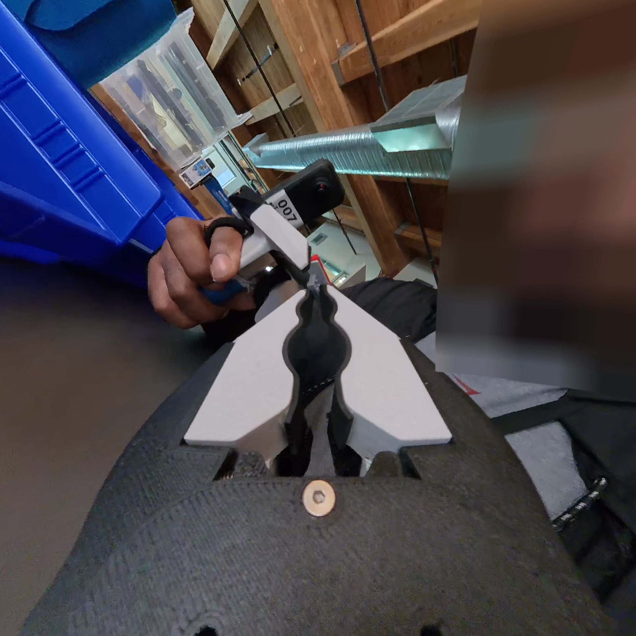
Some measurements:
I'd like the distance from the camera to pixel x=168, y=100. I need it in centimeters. 124.1 centimeters.
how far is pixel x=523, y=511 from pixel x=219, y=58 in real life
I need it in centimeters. 719.9 centimeters.
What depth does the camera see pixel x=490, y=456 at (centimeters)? 6.1 centimeters.
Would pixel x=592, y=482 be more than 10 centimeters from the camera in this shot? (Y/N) Y.
